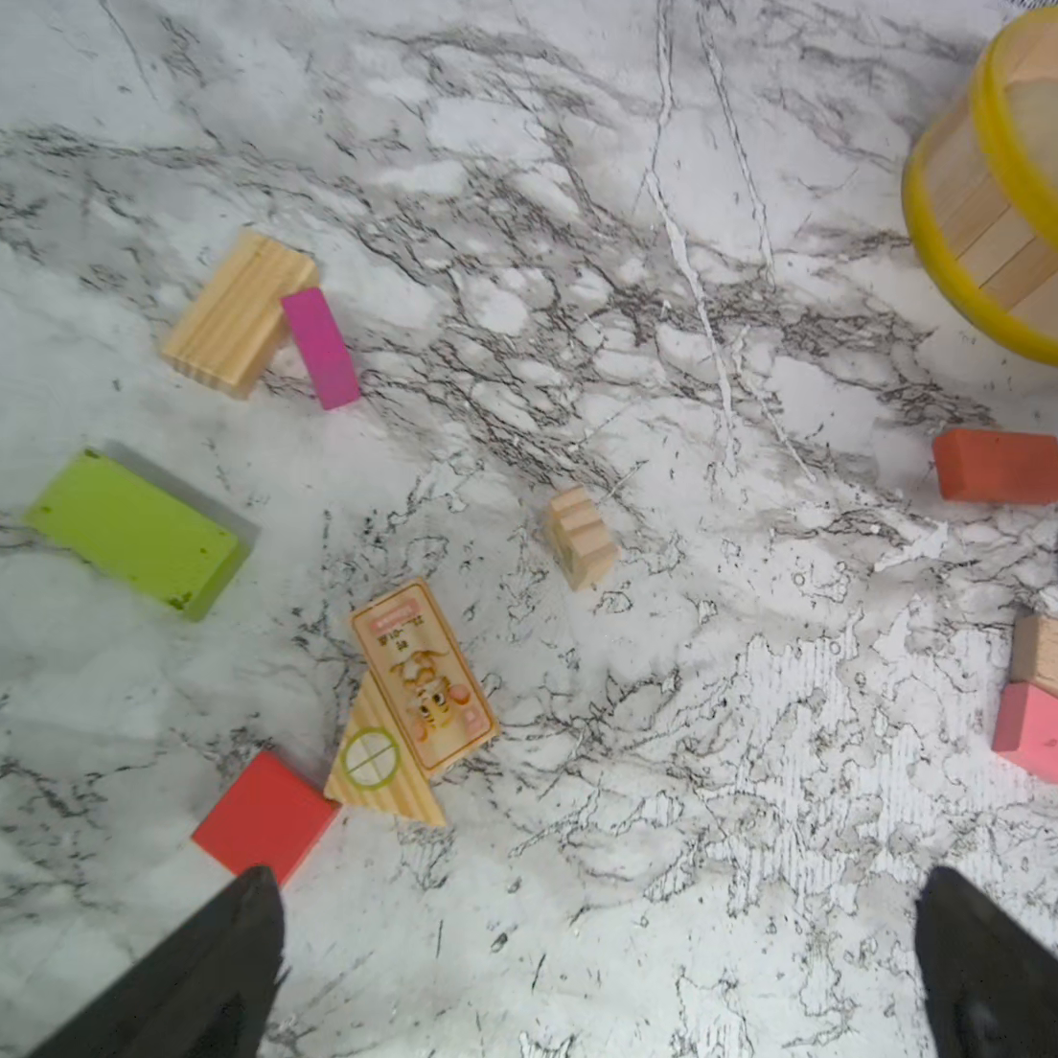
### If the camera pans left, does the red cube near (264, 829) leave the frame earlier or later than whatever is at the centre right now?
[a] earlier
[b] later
b

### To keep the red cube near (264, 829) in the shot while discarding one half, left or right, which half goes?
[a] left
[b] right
b

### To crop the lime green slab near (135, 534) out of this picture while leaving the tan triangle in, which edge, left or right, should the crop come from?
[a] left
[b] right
a

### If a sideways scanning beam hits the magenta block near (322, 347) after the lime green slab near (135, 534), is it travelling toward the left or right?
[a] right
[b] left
a

